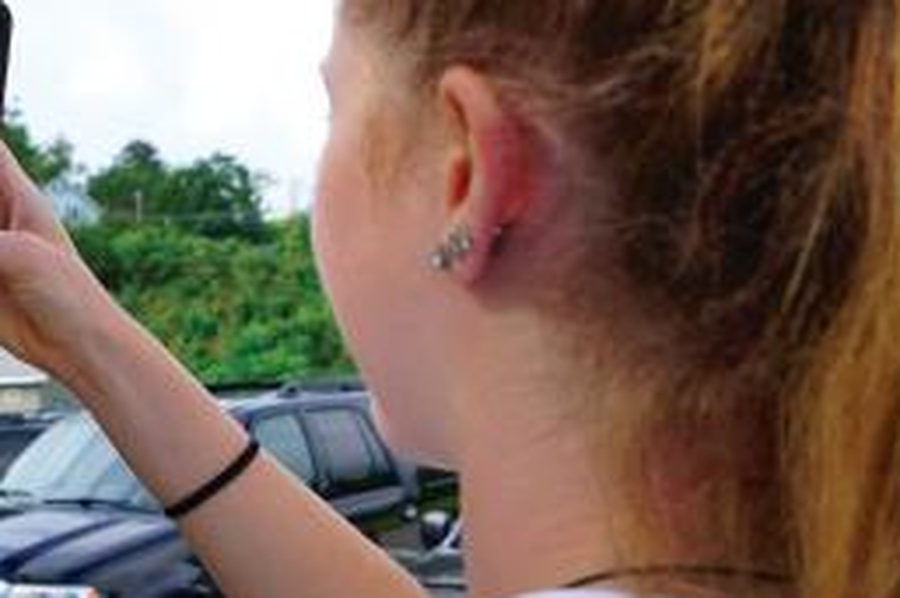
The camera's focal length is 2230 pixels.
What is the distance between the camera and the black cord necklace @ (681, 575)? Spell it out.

Seventy-six centimetres.

